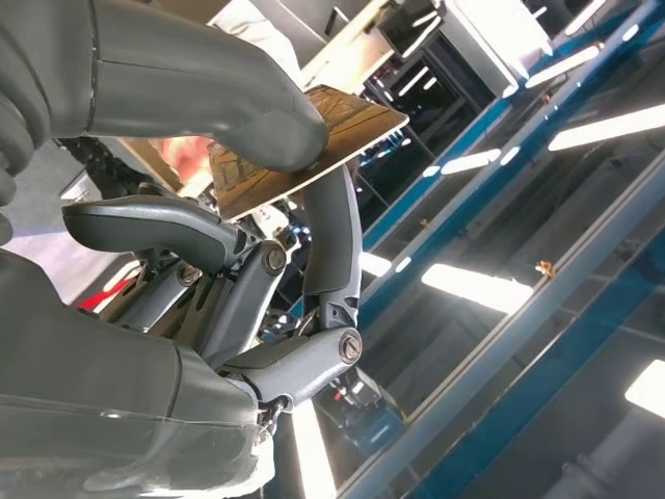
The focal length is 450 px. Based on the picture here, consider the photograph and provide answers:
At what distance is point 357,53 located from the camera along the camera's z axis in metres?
2.82

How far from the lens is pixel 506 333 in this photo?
2380mm

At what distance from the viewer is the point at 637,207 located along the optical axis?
2.32 m

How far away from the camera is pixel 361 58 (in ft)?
9.31

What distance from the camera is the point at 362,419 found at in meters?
2.26

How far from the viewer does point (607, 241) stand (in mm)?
2342

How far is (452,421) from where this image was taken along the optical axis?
2.40 m

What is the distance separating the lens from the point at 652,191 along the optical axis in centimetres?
231.2
